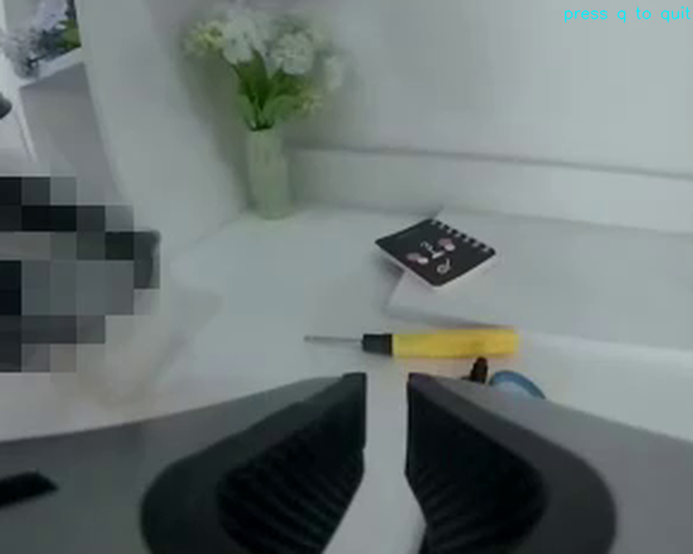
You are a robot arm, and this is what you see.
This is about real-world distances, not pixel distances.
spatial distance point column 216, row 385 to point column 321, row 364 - 80 mm
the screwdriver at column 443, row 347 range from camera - 258 mm
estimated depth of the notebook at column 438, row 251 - 343 mm
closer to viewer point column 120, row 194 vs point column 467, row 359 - Point column 467, row 359
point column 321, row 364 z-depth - 278 mm
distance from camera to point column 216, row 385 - 271 mm
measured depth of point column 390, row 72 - 395 mm
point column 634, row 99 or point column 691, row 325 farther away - Point column 634, row 99
